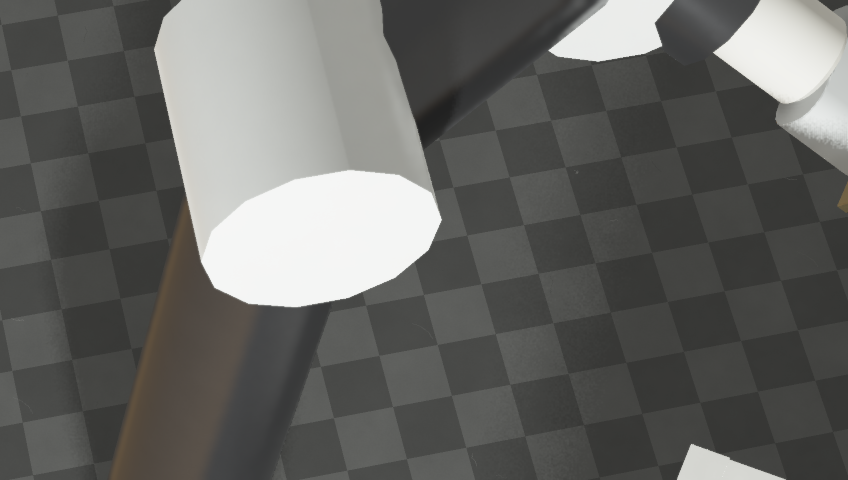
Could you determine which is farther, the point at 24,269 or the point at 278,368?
the point at 24,269

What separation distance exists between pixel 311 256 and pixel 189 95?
0.074 meters

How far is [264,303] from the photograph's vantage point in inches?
49.21

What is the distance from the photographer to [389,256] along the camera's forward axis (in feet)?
4.073

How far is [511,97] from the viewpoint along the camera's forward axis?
1.893 metres

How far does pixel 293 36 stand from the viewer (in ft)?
3.991

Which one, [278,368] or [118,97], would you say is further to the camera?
[118,97]

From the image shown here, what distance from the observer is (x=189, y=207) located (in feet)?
4.027

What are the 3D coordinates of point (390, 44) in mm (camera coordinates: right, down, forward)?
(-12, -73, 1244)

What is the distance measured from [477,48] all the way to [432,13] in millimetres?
24

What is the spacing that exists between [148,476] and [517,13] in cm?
26.7

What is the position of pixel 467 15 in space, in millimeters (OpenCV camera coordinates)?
(17, -85, 1270)

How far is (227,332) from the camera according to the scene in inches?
51.13

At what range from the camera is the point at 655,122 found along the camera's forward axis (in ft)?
6.192

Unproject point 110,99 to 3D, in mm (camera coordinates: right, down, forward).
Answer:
(-177, -79, 1882)

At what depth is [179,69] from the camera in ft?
4.052

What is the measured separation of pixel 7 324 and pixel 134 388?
42.1cm

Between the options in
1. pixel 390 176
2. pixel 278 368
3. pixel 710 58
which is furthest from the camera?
pixel 710 58

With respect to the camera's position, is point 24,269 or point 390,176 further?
point 24,269

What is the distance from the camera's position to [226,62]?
1217 mm

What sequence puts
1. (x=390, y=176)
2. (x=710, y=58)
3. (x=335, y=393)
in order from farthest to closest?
(x=710, y=58), (x=335, y=393), (x=390, y=176)

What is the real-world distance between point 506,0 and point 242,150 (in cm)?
14.4

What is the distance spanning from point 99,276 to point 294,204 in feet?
2.089
